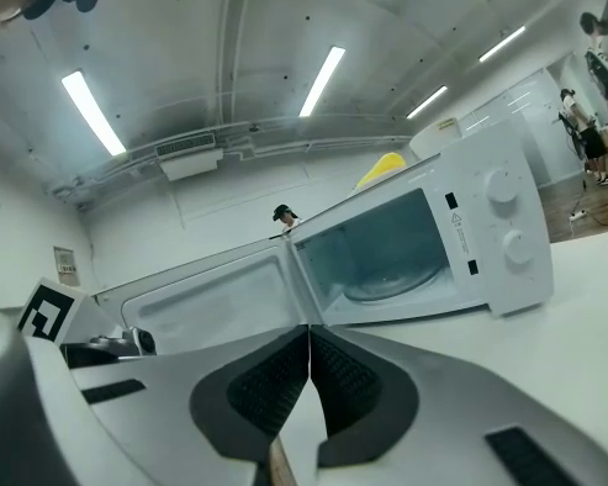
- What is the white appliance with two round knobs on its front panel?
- A microwave oven
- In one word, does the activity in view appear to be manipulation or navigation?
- Manipulation
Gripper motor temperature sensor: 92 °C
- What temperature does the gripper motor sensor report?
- The gripper motor temperature sensor reports 92 °C.
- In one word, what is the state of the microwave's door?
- Open
- Looking at this photo, is the cavity floor seen at (439, 289) farther from the camera than the spot at (453, 111)?
- no
